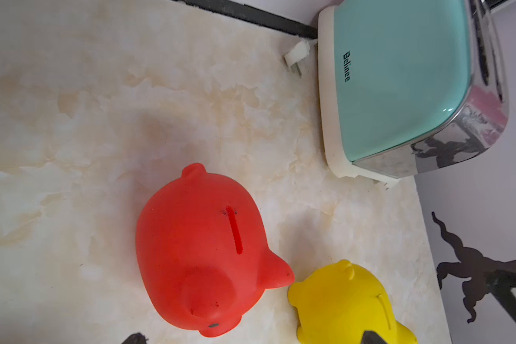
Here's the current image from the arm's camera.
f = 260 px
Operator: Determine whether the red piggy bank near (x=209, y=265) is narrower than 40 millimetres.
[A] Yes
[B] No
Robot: B
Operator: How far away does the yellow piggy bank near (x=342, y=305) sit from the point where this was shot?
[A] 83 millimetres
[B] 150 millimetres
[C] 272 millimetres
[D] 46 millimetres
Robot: C
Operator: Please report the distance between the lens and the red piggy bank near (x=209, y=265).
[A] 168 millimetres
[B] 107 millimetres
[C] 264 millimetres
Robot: A
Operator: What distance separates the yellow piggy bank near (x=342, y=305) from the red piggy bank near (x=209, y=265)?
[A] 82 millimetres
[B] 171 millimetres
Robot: B
